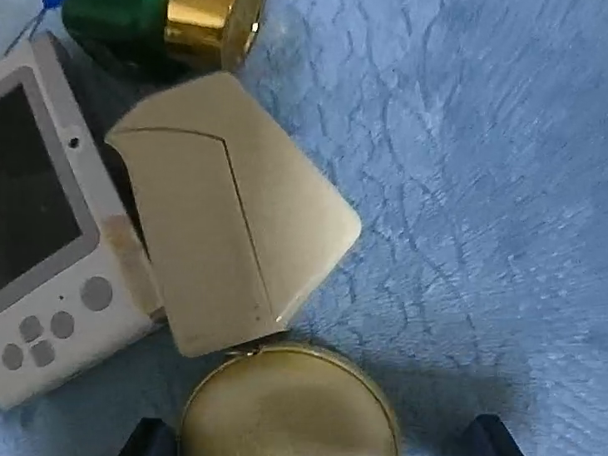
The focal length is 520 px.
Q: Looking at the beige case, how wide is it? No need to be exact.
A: 0.04 m
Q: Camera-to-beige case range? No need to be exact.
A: 0.10 m
